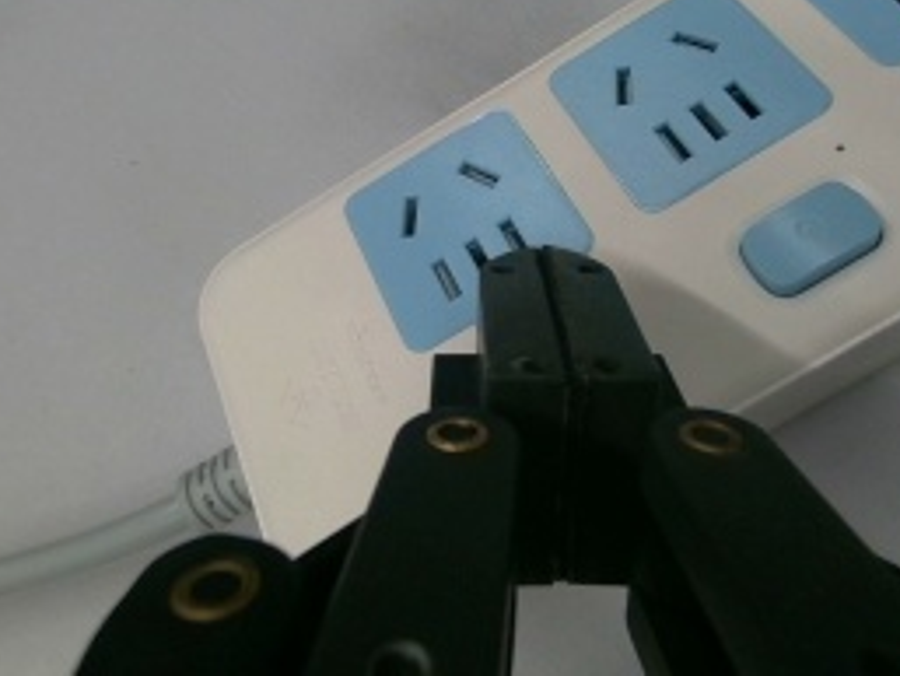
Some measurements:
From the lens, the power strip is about 11.0 cm away.
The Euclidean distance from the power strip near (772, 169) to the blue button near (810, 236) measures 1.2 cm.
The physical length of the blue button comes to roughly 1.8 cm.
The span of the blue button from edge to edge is 1.1 cm.
